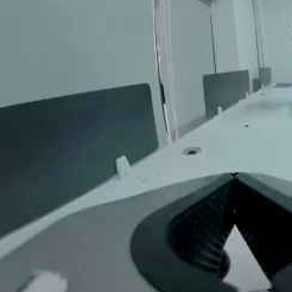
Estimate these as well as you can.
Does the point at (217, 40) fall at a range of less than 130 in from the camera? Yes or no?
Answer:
Yes
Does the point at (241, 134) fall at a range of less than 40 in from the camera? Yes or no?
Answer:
Yes
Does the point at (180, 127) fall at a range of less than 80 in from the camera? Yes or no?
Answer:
Yes
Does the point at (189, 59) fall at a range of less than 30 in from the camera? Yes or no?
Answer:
No
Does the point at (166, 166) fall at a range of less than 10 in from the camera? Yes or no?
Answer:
No
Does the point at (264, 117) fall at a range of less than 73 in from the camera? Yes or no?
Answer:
Yes
